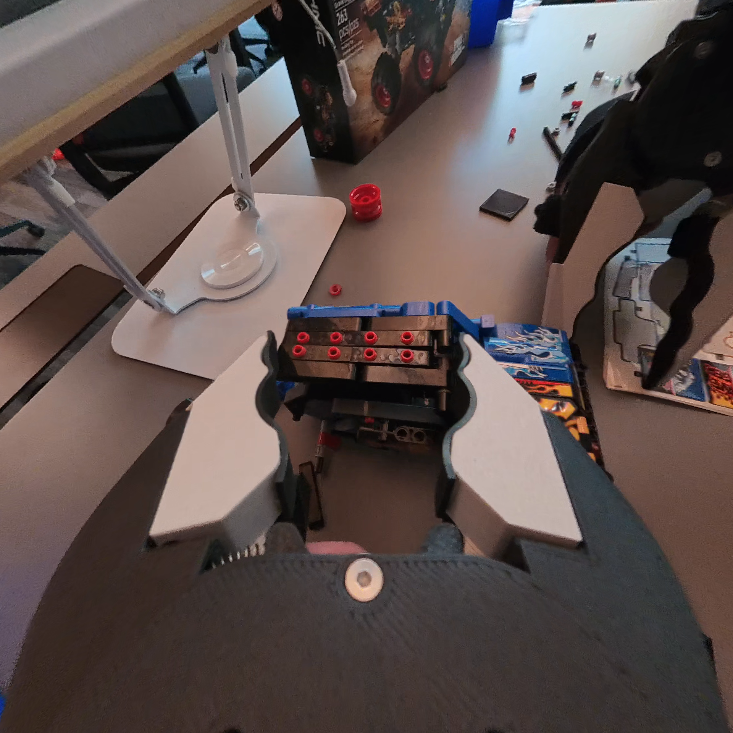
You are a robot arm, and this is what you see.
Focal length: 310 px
> Please report the distance between the lens and the spot at <506, 510>.
approximately 63 millimetres
> Please report the distance between the lens and the spot at <121, 510>.
approximately 63 millimetres
> Please report the distance between the lens and the spot at <549, 475>.
approximately 70 millimetres
> Please report the distance between the lens and the spot at <403, 411>.
approximately 135 millimetres
